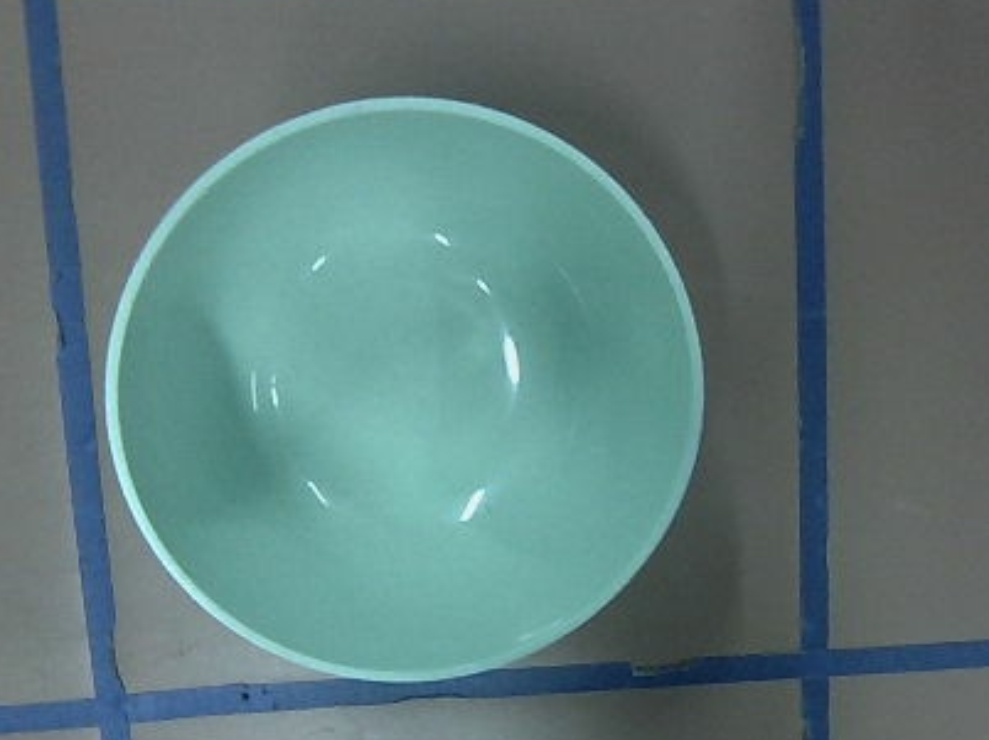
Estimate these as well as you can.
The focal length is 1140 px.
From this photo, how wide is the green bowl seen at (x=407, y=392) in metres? 0.153 metres
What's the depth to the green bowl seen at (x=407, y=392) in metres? 0.362 metres
